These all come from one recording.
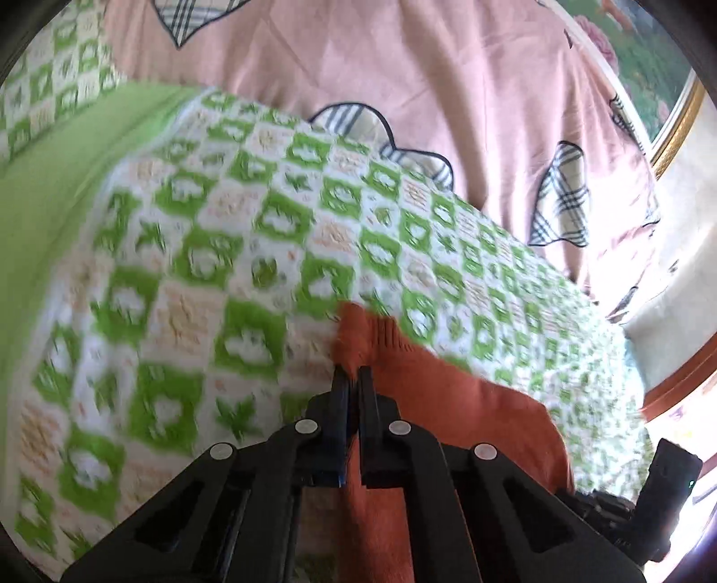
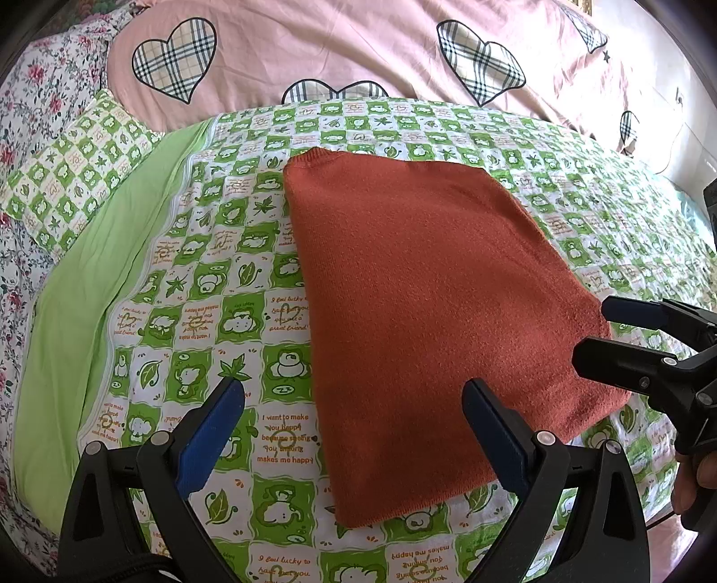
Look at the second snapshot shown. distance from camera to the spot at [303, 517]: 12.8cm
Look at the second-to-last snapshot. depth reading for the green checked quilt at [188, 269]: 15.0cm
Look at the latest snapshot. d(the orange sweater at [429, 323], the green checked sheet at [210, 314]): 18.0cm
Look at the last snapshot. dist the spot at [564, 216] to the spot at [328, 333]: 36.1cm
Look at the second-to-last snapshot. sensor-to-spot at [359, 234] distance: 23.0cm
